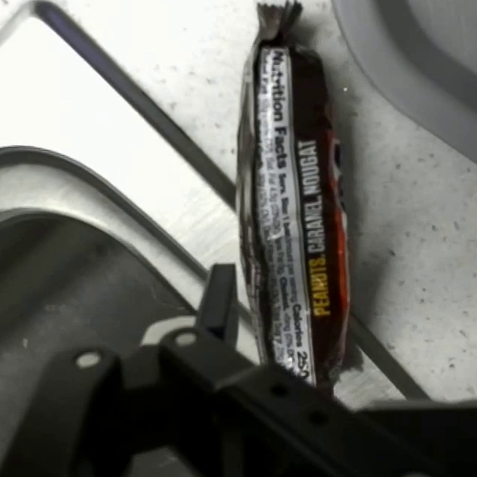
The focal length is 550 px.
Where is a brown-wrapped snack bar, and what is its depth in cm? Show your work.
Location: (288, 167)
Edge pixels: (237, 201), (340, 192)
Span in pixels = √((340 − 237)² + (201 − 192)²) = 103 px
Actual span ≈ 3.2 cm
Distance = focal length × actual span / span in pixels = 550 × 3.2 / 103 = 17.1 cm
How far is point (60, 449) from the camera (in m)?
0.083
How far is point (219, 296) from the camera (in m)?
0.136
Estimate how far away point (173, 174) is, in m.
0.194
